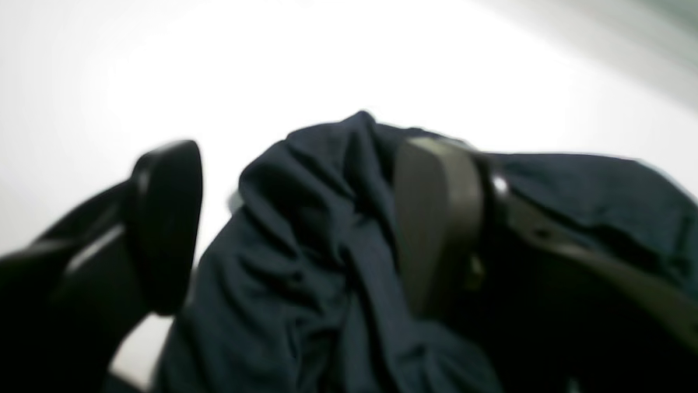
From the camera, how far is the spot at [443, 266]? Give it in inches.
3.5 in

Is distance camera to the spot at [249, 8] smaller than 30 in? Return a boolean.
True

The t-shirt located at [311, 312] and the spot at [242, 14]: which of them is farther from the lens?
The spot at [242, 14]

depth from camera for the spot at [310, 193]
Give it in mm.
235 mm

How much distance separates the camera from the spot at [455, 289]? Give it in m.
0.090 m

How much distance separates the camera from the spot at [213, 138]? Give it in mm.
273 mm

